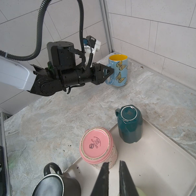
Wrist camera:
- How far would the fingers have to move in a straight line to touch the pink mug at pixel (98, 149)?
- About 7.2in.
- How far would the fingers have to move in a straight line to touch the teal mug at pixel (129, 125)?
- About 8.3in.
